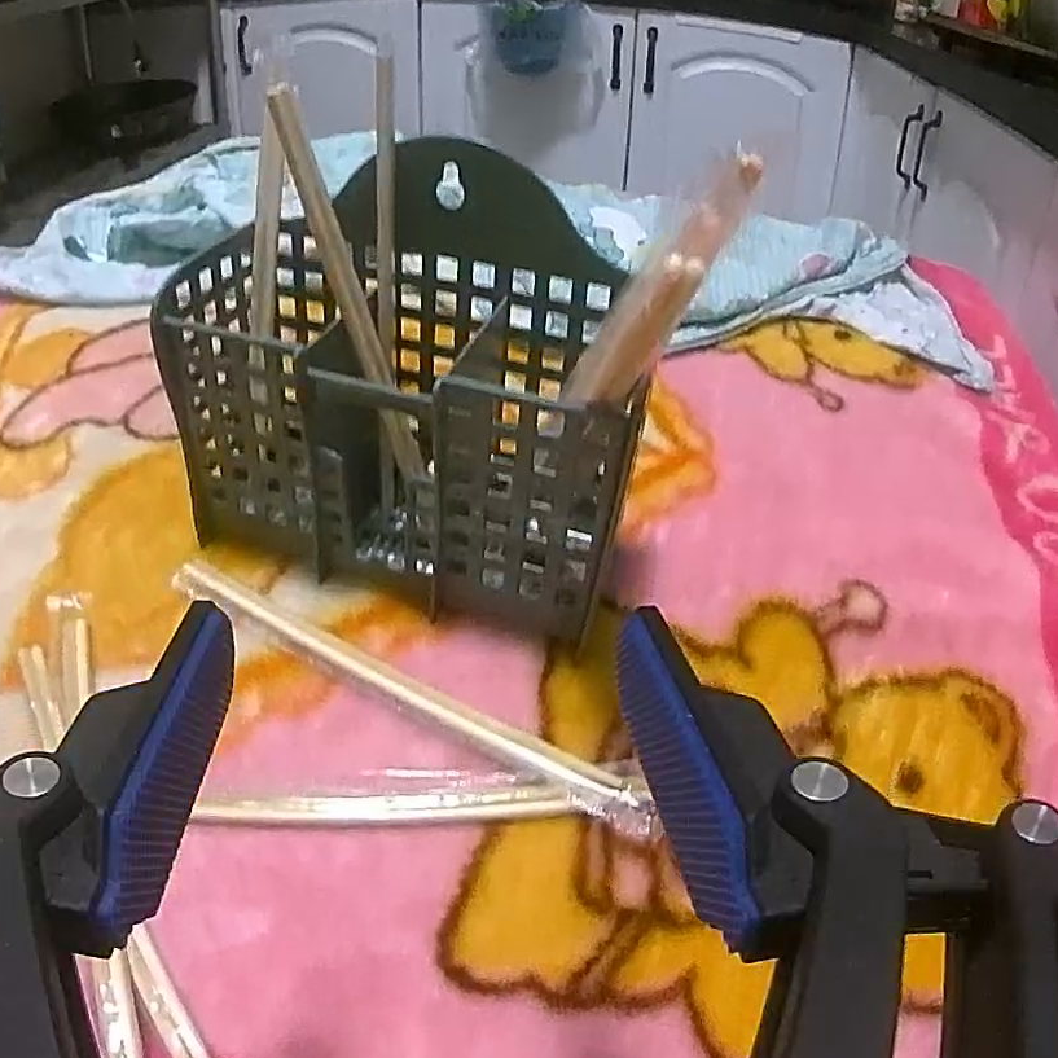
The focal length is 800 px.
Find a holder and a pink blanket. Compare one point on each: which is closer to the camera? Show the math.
Holder: pixel (506, 535), depth ≈ 26.9 cm
Pink blanket: pixel (484, 1037), depth ≈ 16.9 cm
Compare the depths: 16.9 < 26.9
Answer: pink blanket
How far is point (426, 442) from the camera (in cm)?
28.5
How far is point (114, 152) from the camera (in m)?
1.360
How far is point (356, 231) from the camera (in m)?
0.310
